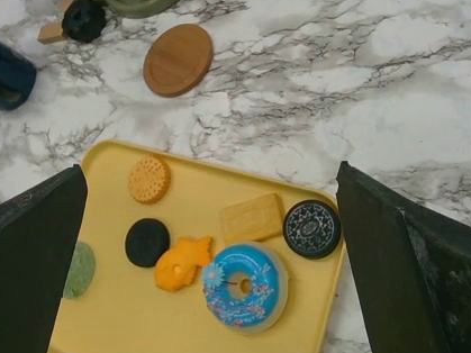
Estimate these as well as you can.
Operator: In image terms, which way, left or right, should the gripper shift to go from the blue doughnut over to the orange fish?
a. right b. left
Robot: b.
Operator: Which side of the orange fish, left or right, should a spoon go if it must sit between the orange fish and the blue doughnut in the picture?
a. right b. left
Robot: a.
